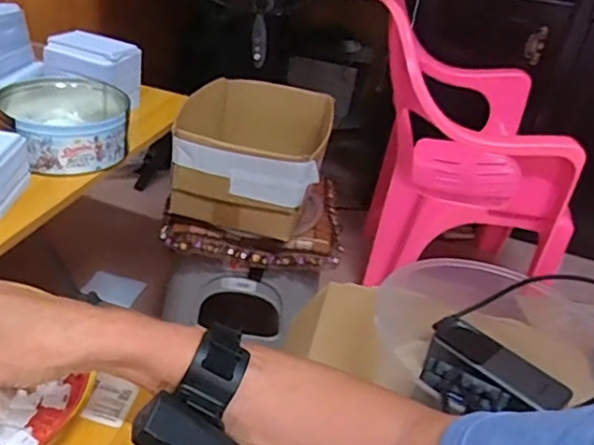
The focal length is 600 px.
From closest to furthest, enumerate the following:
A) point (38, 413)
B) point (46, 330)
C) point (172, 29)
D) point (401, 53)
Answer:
point (46, 330)
point (38, 413)
point (401, 53)
point (172, 29)

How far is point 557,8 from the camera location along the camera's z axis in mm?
1252

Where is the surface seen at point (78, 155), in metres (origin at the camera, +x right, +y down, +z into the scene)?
(-0.284, -0.087, 0.742)

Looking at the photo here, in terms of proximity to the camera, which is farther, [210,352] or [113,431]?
[113,431]

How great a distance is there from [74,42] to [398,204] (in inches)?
27.50

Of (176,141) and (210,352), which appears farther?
(176,141)

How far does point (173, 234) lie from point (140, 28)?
819mm

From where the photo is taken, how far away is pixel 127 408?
478 mm

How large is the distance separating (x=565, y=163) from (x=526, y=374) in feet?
1.85

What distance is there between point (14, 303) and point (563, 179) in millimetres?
963

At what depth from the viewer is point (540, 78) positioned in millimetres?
1338

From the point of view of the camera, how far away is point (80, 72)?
2.825ft

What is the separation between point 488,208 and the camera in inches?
46.26

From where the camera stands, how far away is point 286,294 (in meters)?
1.01

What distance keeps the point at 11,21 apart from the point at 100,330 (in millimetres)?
677

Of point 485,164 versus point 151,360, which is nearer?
point 151,360

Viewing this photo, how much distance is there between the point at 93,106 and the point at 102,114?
0.02m

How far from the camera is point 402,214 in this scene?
1255mm

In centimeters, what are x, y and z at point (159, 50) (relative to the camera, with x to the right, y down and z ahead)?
(-37.7, -47.0, 158.2)

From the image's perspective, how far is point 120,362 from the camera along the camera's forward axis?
1.225 ft

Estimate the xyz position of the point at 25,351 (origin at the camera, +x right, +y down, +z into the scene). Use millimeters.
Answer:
(-170, 81, 356)

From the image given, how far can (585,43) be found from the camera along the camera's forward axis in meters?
1.29

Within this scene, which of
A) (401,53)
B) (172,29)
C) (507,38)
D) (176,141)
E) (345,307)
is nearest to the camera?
(345,307)
